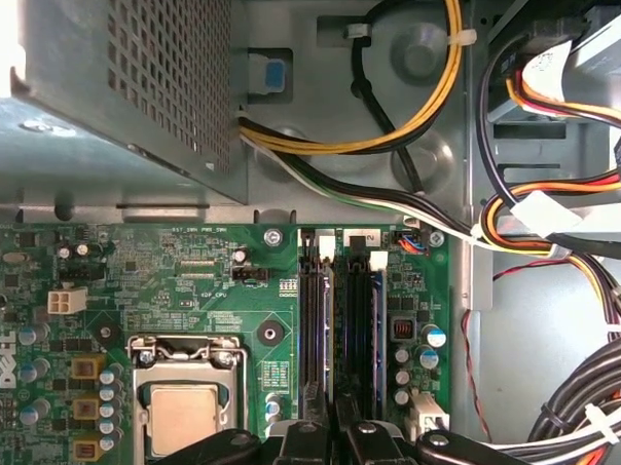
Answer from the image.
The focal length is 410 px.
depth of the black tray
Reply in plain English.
This photo doesn't show any black tray.
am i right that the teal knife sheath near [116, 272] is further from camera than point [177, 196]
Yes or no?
There isn't a teal knife sheath in this view.
Point to the perforated grey sheet-metal power-supply box, then give the depth in centimetres.
[132, 82], 6.8 centimetres
Tell me the distance from the camera to the motherboard near [182, 286]. Reply in plain English.
Along the camera's viewing axis, the motherboard near [182, 286] is 18.3 centimetres out.
